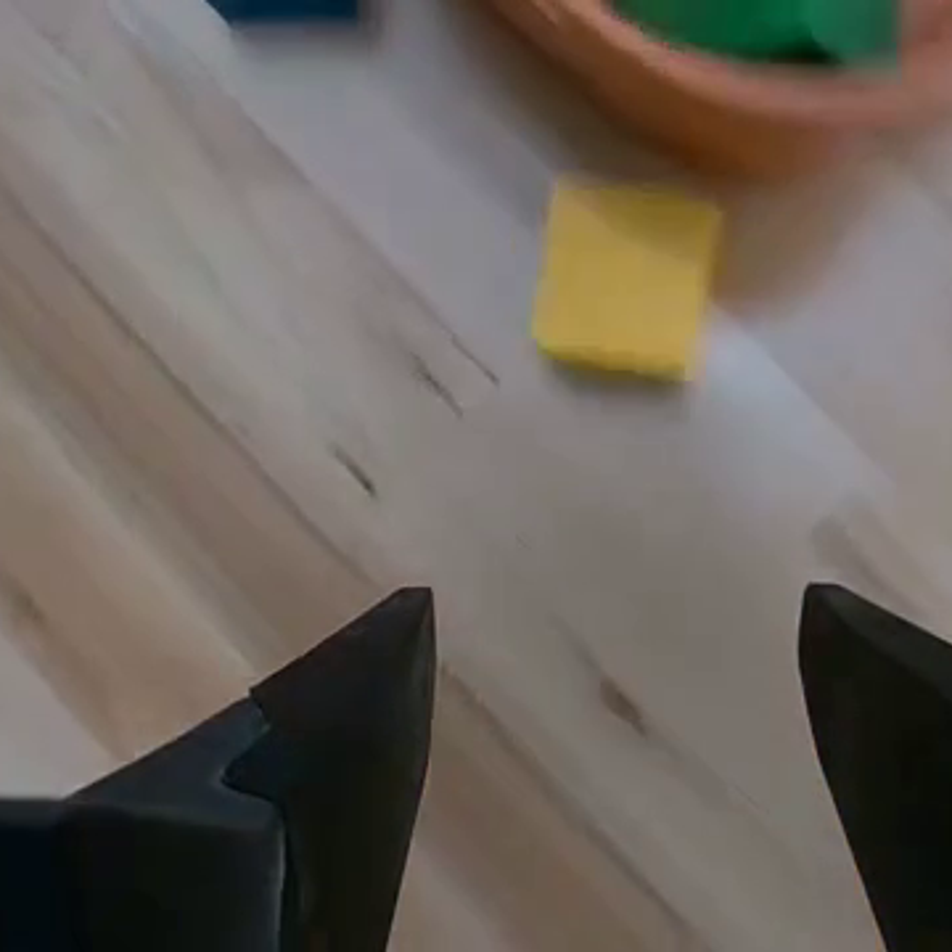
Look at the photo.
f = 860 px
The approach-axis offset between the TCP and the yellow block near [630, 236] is 7.3 centimetres.
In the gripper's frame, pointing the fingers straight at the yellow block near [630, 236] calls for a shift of 0.9 centimetres to the right and 4.2 centimetres up.
